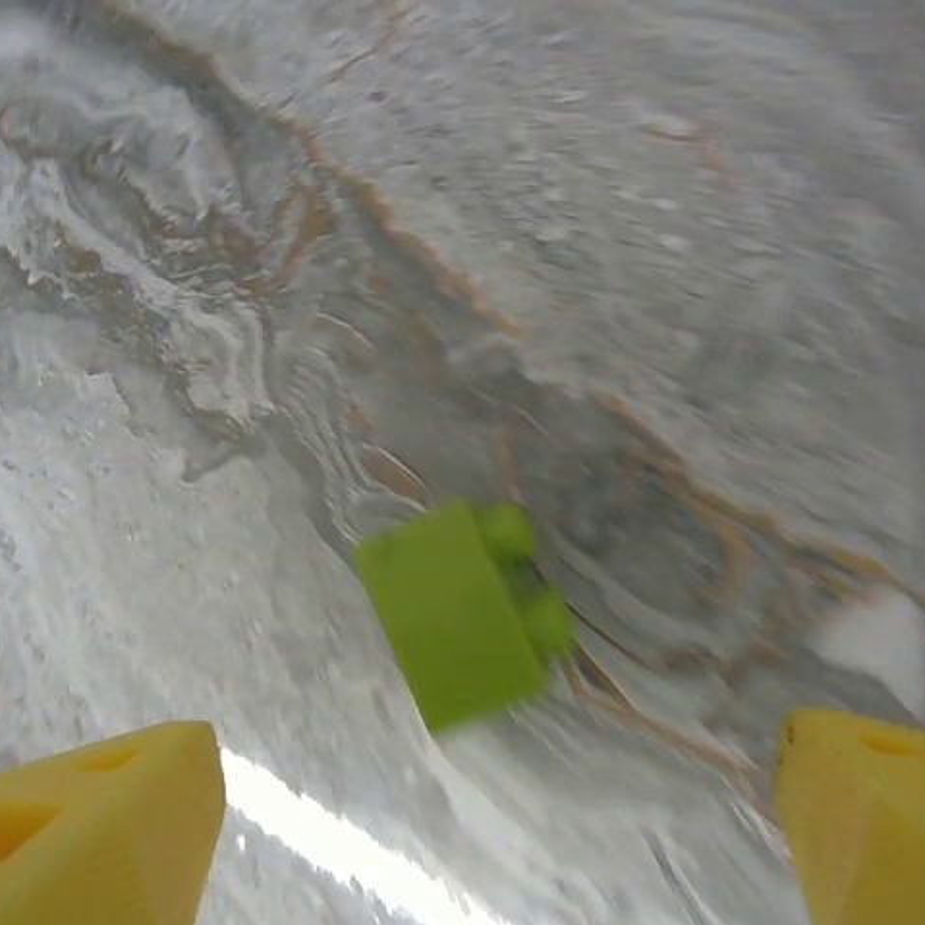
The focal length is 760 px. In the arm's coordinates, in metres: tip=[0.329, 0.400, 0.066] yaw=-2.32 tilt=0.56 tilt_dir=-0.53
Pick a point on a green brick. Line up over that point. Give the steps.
Green brick: pixel (476, 628)
Where the gripper would land: (512, 719)
Gap right in the image: about -0.005 m
Gap up in the image: about 0.013 m
Image right, in the arm's axes = (cos(yaw), sin(yaw)) = (cos(-2.32), sin(-2.32)) = (-0.681, -0.732)
Image up, in the arm's axes = (-sin(yaw), cos(yaw)) = (0.732, -0.681)
Move = gap right * image right + gap up * image up = -0.005 * (-0.681, -0.732) + 0.013 * (0.732, -0.681) = (0.013, -0.005) m
New position = tip + move = (0.329, 0.400) + (0.013, -0.005) = (0.342, 0.395) m
Length of the move = sqrt(0.013^2 + (-0.005)^2) = 0.014 m
Lined up before the move (within 0.02 m)? 0.014 < 0.02, so yes
